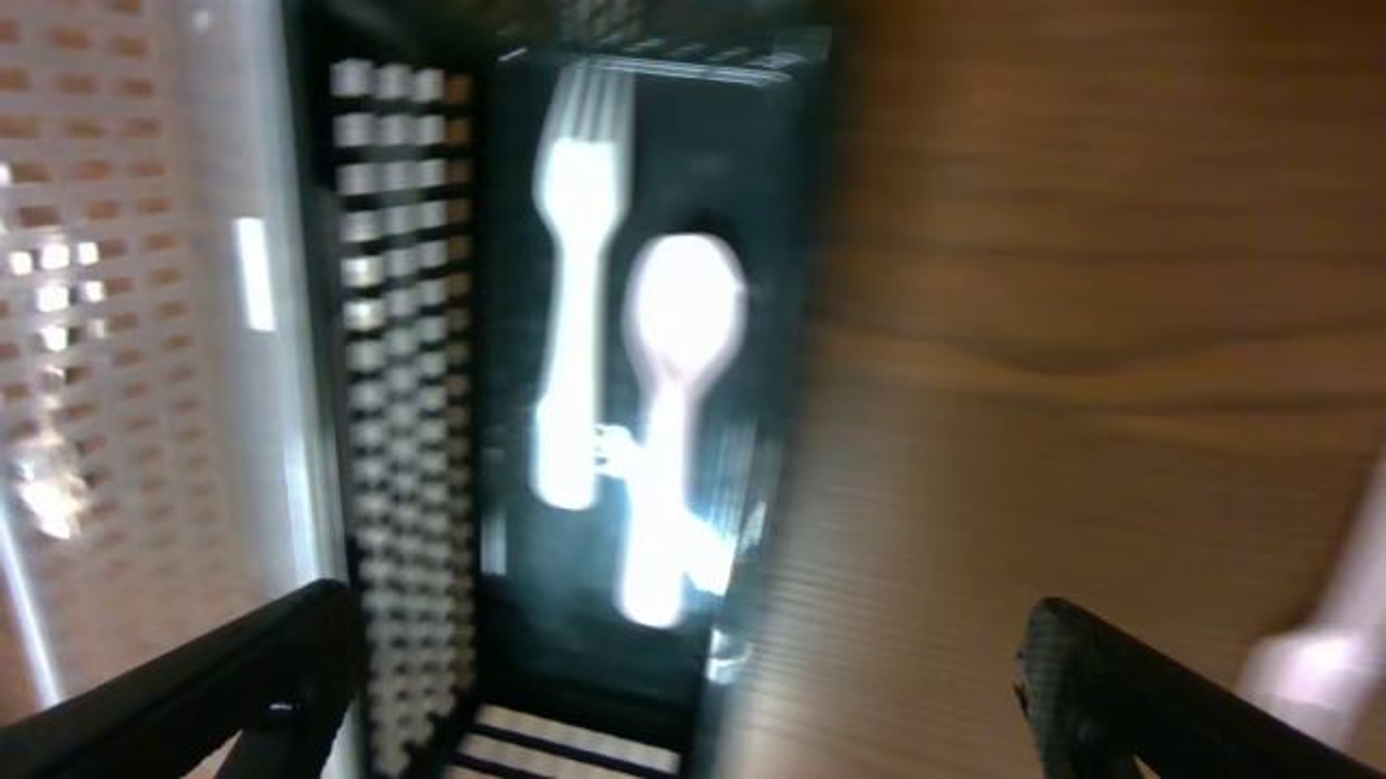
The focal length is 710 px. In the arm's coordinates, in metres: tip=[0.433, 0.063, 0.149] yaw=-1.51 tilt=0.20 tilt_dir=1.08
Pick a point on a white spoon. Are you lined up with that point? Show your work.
White spoon: at (685, 299)
Where the gripper would land: (767, 344)
Error right in the image ≈ -0.028 m
Error up in the image ≈ 0.015 m
Image right, in the arm's axes = (cos(yaw), sin(yaw)) = (cos(-1.51), sin(-1.51)) = (0.061, -0.998)
Image up, in the arm's axes = (-sin(yaw), cos(yaw)) = (0.998, 0.061)
Move = error right · image right + error up · image up = -0.028 · (0.061, -0.998) + 0.015 · (0.998, 0.061) = (0.013, 0.029) m
New position = tip + move = (0.433, 0.063) + (0.013, 0.029) = (0.446, 0.092) m
Length of the move = √(0.013² + 0.029²) = 0.032 m
Lined up (within 0.02 m)? 0.032 ≥ 0.02, so no
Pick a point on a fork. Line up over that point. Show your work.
Fork: at (590, 126)
Where the gripper would land: (767, 344)
Error right in the image ≈ -0.061 m
Error up in the image ≈ 0.071 m
Image right, in the arm's axes = (cos(yaw), sin(yaw)) = (cos(-1.51), sin(-1.51)) = (0.061, -0.998)
Image up, in the arm's axes = (-sin(yaw), cos(yaw)) = (0.998, 0.061)
Move = error right · image right + error up · image up = -0.061 · (0.061, -0.998) + 0.071 · (0.998, 0.061) = (0.067, 0.065) m
New position = tip + move = (0.433, 0.063) + (0.067, 0.065) = (0.500, 0.128) m
Length of the move = √(0.067² + 0.065²) = 0.093 m
Lined up to begin with (within 0.02 m)? 0.093 ≥ 0.02, so no
